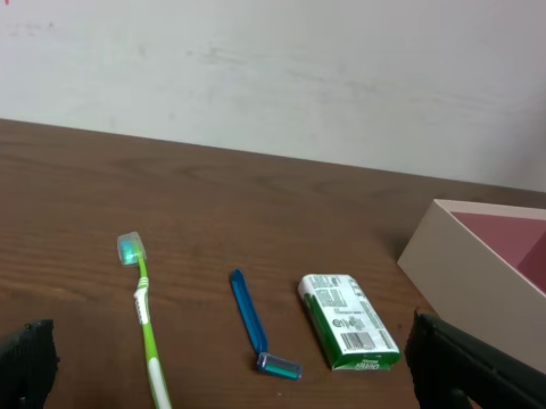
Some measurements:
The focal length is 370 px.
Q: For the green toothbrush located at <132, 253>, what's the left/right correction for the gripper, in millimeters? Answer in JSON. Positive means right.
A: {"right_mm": -86}
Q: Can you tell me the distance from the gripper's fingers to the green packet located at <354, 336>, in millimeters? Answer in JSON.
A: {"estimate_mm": 234}
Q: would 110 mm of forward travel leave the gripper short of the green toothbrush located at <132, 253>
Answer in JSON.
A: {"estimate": true}
